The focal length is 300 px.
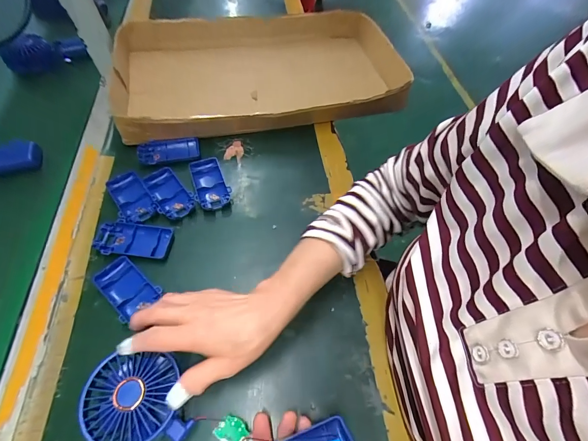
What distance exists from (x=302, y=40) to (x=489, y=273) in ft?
2.324

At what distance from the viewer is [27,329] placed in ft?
1.120

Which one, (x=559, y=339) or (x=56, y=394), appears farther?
(x=56, y=394)

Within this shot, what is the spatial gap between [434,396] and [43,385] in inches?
14.79

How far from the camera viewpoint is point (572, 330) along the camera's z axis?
0.165 meters

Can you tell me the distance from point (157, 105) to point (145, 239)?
46.1 centimetres

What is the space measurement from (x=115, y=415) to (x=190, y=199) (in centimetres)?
26.2

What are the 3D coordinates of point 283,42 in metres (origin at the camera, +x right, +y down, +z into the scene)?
(-0.024, -0.408, 0.695)

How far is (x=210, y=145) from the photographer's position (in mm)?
517

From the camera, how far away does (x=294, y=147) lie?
0.559 m

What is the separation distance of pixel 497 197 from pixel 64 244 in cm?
48.9

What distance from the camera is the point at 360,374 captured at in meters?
0.330

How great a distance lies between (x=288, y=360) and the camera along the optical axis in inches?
13.21

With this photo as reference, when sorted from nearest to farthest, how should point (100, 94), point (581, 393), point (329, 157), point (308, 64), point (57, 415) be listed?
1. point (581, 393)
2. point (57, 415)
3. point (329, 157)
4. point (100, 94)
5. point (308, 64)

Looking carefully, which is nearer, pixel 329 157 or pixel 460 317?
pixel 460 317

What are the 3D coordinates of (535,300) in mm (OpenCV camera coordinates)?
(146, 49, 183)

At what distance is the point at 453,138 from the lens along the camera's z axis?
10.68 inches

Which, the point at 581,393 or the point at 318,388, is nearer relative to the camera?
the point at 581,393

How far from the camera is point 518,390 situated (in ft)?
0.583

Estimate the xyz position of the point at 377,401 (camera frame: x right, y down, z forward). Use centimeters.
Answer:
(8.7, 18.9, 31.6)

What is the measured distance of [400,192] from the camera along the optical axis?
0.326m

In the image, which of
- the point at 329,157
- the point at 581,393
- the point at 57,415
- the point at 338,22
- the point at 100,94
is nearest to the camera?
the point at 581,393

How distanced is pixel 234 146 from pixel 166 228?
0.610 ft
